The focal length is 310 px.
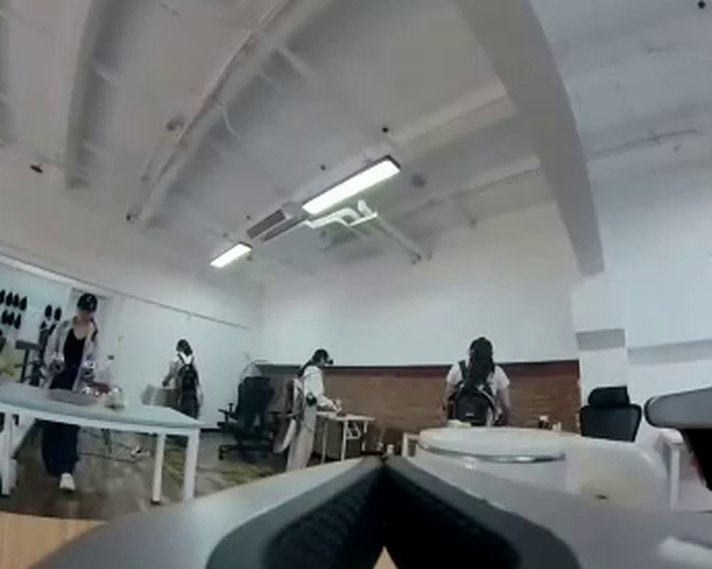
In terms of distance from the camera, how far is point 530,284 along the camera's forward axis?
9.962 feet

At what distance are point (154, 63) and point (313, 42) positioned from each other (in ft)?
5.21

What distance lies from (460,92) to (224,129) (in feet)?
7.97

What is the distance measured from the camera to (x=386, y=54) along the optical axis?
87.40 inches

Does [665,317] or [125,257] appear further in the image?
[125,257]

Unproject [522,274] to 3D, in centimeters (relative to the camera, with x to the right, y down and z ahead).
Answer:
(181.8, -13.4, 313.4)

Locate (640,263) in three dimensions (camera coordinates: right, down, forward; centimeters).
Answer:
(260.6, -24.0, 221.9)

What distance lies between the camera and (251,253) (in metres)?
4.97

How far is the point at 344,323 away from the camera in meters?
4.70

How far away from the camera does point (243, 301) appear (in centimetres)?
617.2

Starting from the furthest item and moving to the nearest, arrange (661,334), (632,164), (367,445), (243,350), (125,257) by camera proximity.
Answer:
1. (243,350)
2. (125,257)
3. (367,445)
4. (632,164)
5. (661,334)

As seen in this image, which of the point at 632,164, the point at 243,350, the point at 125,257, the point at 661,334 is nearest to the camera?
the point at 661,334

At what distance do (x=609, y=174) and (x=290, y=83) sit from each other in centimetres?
327.9

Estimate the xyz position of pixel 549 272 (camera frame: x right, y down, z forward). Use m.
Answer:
(2.042, -0.158, 2.946)

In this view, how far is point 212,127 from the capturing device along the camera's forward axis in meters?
3.11

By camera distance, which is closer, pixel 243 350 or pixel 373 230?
pixel 373 230

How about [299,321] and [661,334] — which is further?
[299,321]

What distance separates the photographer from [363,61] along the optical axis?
7.542 feet

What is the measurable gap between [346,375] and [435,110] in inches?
138.71

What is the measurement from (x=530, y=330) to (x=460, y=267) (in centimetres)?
115.7

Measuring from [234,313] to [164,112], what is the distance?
3898mm

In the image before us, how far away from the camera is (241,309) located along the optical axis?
6099mm

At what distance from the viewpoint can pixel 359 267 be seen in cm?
486.0
